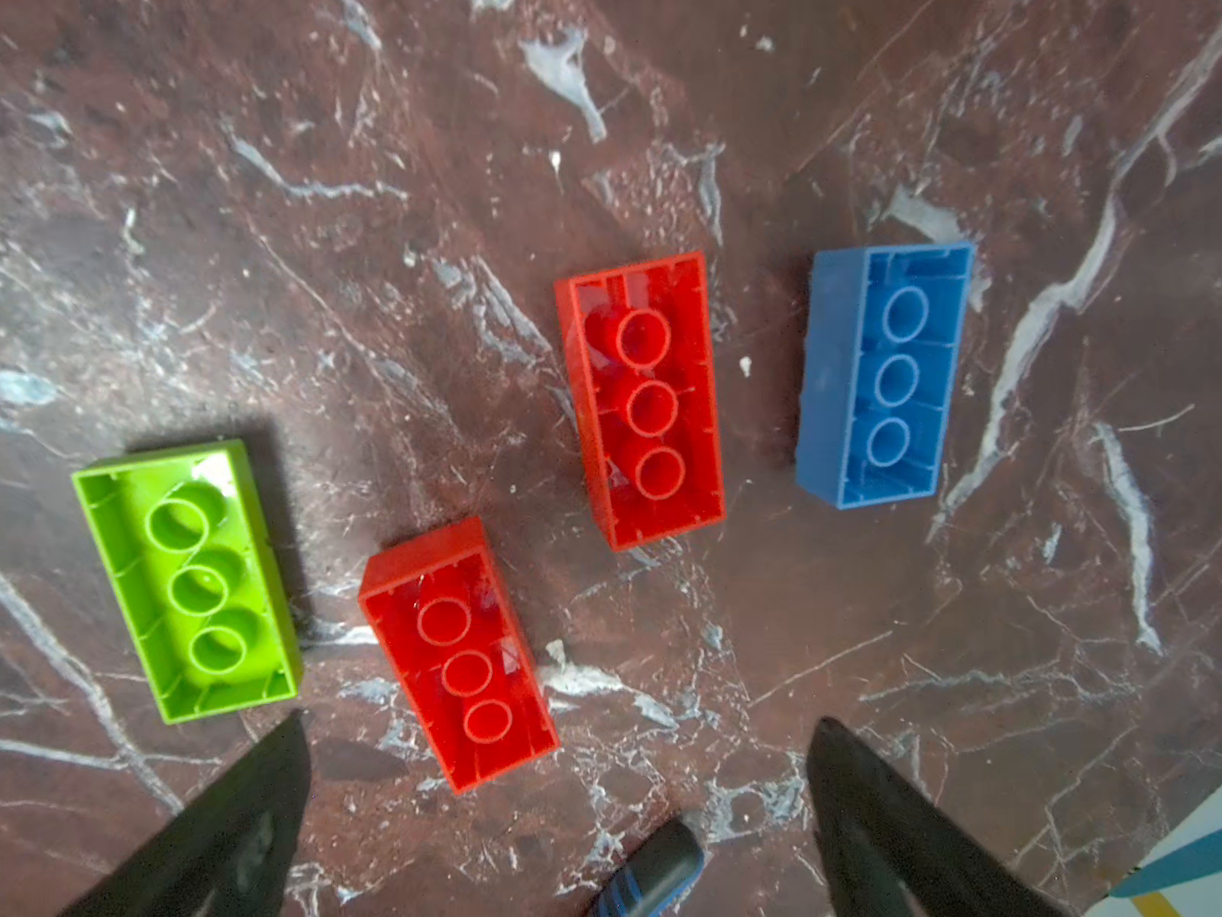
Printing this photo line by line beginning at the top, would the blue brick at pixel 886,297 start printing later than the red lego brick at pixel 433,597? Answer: no
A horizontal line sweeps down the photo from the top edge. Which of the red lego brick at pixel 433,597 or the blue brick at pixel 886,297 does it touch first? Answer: the blue brick
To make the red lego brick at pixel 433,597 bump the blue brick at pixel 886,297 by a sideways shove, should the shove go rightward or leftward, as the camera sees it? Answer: rightward
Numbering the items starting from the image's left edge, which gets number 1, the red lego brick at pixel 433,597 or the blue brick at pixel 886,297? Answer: the red lego brick
